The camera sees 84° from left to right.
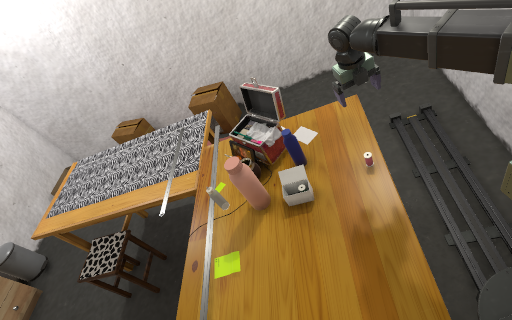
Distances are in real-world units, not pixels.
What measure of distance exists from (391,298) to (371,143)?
1.818 ft

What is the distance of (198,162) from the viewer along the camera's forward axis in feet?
4.93

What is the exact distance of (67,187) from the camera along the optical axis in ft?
6.39

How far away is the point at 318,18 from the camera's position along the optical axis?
241.9 centimetres

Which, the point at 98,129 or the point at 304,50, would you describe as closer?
the point at 304,50

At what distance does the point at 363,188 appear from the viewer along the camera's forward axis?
99.1cm

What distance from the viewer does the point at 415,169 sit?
177.6 centimetres

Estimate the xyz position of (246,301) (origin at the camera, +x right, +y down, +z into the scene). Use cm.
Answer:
(-3.1, 45.6, 91.8)

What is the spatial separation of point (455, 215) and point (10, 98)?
13.277 ft

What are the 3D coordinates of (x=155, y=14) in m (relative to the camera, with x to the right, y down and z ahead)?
(-0.841, -1.218, 2.385)

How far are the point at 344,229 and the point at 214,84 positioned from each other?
2153mm

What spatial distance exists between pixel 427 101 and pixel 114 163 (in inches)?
88.00

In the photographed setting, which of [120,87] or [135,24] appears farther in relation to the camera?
[120,87]

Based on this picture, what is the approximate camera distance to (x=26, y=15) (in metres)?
2.38

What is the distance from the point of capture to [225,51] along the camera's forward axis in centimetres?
263.0

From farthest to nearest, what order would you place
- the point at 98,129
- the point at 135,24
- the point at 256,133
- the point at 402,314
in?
the point at 98,129 → the point at 135,24 → the point at 256,133 → the point at 402,314

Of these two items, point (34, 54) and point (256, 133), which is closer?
point (256, 133)

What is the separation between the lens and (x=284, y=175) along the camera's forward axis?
1.06m

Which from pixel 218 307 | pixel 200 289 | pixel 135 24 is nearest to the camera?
pixel 218 307

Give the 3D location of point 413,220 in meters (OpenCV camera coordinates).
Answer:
(0.887, 0.341, 1.605)

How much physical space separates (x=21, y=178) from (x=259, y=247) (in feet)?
10.65

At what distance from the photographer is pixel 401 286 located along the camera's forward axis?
30.11 inches

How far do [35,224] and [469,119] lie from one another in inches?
159.39
